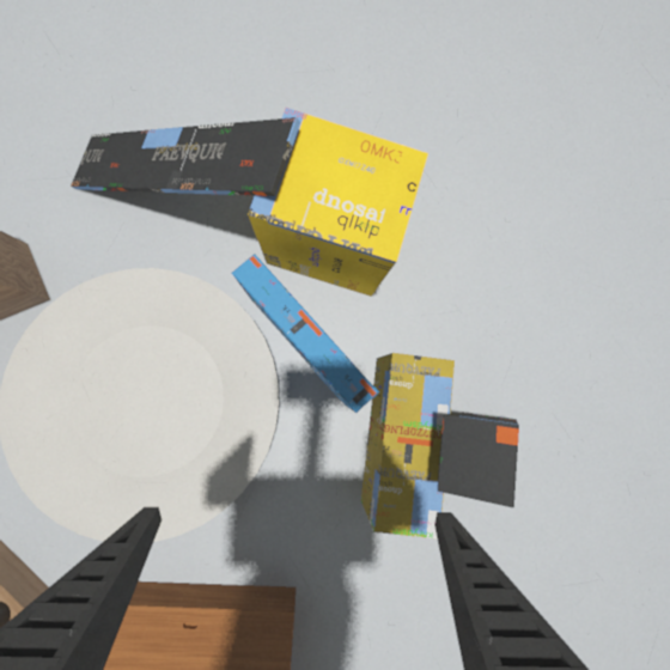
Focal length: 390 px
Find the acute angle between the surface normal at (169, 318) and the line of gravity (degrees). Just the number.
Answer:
22
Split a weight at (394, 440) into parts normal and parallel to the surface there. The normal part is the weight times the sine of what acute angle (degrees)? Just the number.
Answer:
90
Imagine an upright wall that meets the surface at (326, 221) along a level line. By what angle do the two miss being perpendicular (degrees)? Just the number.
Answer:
0
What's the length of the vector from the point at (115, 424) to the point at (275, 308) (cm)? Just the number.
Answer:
17
